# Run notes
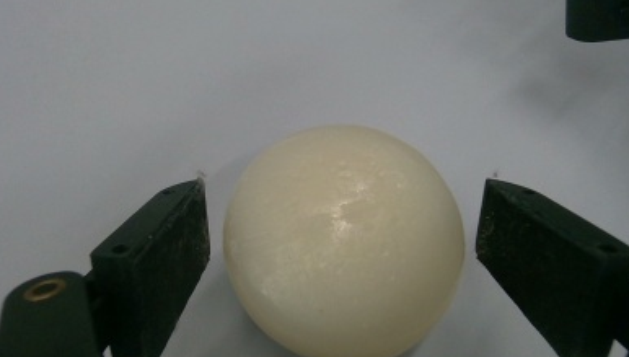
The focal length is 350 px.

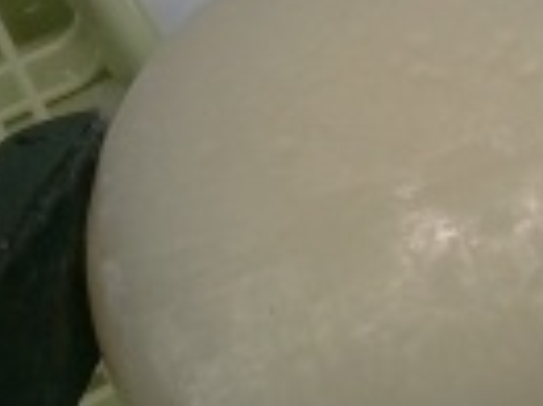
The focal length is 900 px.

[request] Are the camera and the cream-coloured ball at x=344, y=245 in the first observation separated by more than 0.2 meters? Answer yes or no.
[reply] no
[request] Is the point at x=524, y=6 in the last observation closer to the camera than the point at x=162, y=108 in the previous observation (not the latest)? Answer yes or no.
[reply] yes
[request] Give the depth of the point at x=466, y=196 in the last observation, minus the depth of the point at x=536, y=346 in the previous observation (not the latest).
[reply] -0.042 meters
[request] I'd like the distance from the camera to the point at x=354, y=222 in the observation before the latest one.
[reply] approx. 0.090 meters
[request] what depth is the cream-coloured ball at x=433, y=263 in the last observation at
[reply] approx. 0.071 meters
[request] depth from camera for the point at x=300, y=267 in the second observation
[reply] approx. 0.074 meters
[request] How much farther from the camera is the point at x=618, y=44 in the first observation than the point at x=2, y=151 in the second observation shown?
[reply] 0.096 meters
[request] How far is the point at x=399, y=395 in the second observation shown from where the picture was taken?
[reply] approx. 0.069 meters
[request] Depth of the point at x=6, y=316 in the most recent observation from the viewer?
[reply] approx. 0.072 meters
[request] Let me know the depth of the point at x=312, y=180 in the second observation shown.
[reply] approx. 0.075 meters
